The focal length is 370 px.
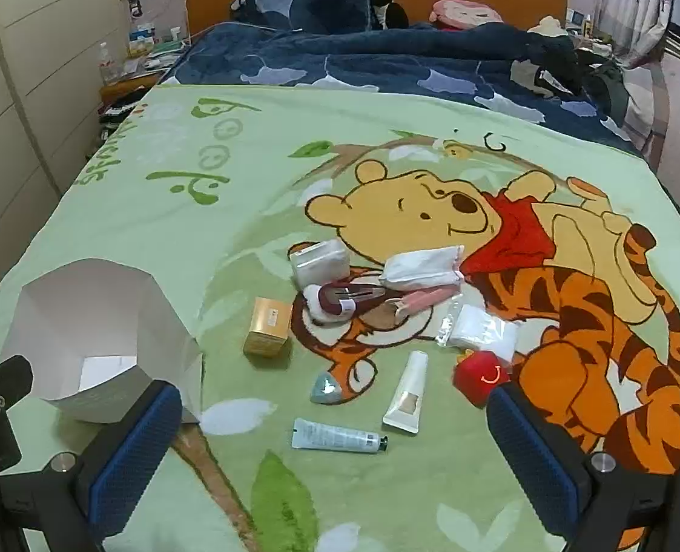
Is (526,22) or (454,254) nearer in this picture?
(454,254)

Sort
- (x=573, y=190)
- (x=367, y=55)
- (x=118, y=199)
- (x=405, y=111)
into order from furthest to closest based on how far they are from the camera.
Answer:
(x=367, y=55), (x=405, y=111), (x=573, y=190), (x=118, y=199)

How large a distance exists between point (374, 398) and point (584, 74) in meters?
1.624

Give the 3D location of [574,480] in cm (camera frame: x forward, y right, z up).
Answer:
(6.5, 5.5, -4.8)

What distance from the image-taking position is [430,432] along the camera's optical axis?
1.387 feet

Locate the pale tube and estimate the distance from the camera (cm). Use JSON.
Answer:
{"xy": [408, 392], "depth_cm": 43.4}

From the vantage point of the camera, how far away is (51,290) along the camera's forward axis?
1.133ft

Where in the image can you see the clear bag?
(479, 327)

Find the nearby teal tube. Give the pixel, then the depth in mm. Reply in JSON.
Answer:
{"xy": [340, 438], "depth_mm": 410}

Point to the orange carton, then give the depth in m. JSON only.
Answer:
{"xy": [269, 327], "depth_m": 0.424}

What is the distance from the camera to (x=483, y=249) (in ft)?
1.987

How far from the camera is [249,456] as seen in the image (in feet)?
1.300

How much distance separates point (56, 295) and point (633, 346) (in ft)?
2.873

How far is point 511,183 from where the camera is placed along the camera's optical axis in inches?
28.88

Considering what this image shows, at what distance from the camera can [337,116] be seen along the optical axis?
0.862 metres

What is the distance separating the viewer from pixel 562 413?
429 millimetres

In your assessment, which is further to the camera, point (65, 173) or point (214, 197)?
point (65, 173)

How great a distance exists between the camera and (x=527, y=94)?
112.5 cm

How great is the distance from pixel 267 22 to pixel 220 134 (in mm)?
986

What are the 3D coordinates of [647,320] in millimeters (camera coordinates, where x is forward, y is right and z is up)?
(530, 590, -87)

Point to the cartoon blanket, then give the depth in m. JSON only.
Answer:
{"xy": [400, 489], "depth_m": 0.376}

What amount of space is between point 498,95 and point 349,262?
0.945 meters
